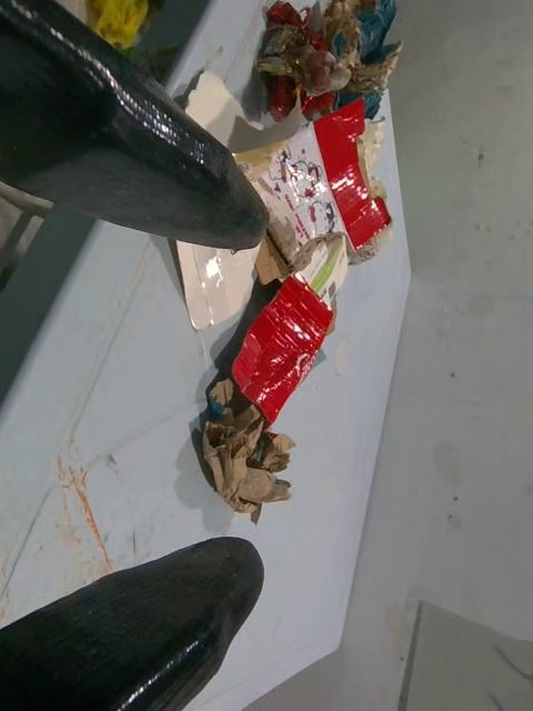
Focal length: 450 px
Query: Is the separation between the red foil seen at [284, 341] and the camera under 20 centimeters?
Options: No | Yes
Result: No
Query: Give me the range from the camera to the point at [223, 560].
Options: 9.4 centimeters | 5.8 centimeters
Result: 9.4 centimeters
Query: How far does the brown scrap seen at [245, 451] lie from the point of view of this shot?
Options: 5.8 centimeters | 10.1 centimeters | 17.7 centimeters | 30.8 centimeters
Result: 30.8 centimeters
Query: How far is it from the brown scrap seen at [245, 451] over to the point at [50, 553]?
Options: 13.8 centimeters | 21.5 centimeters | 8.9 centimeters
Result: 13.8 centimeters
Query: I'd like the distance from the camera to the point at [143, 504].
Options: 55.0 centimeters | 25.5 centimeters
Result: 25.5 centimeters
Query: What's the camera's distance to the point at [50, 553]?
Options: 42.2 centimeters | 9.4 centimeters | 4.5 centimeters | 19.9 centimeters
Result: 19.9 centimeters
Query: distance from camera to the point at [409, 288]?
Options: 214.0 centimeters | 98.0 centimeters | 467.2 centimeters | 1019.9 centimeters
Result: 98.0 centimeters
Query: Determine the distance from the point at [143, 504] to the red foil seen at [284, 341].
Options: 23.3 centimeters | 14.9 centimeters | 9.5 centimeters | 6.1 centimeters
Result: 14.9 centimeters
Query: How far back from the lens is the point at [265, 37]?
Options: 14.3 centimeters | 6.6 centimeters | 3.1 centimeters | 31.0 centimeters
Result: 31.0 centimeters
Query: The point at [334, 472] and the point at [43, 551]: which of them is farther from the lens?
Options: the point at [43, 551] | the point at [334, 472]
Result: the point at [334, 472]
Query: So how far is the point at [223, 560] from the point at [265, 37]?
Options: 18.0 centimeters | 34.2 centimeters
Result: 34.2 centimeters
